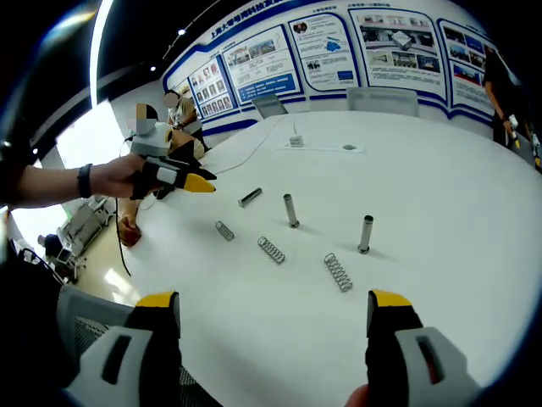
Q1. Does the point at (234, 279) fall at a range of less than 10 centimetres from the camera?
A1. no

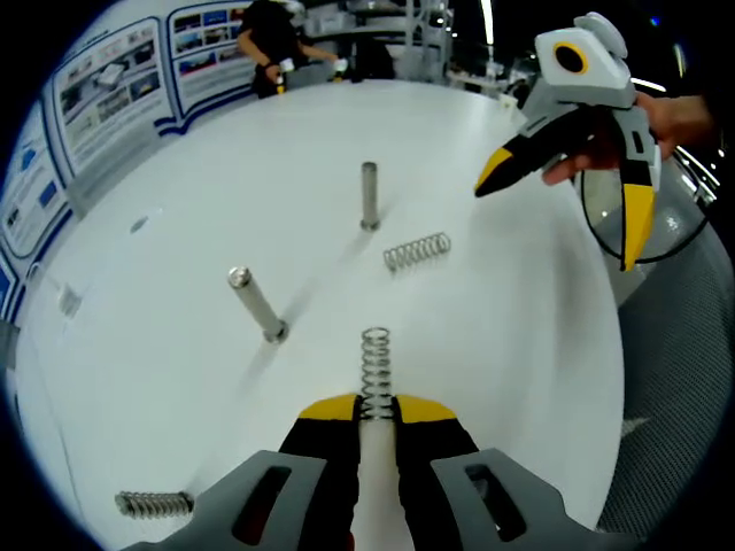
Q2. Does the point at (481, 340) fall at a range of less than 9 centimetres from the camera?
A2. no

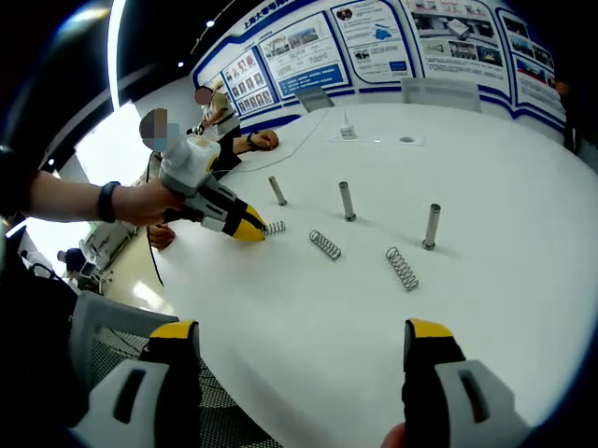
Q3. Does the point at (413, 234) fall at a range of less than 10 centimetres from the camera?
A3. no

